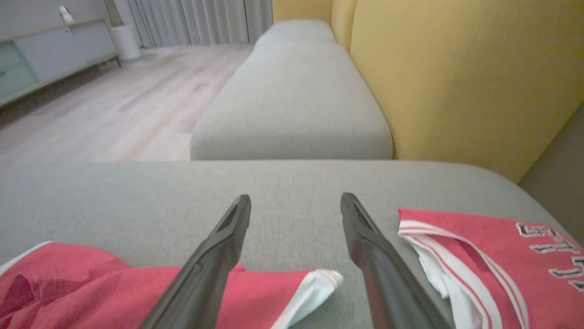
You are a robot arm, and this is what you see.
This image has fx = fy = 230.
* **estimated depth of the folded red jersey at (492, 247):** 24 cm
* **the low cabinet at (50, 50) camera range:** 174 cm
* **further back: the spot at pixel (357, 14) or the yellow backrest at (456, 77):** the spot at pixel (357, 14)
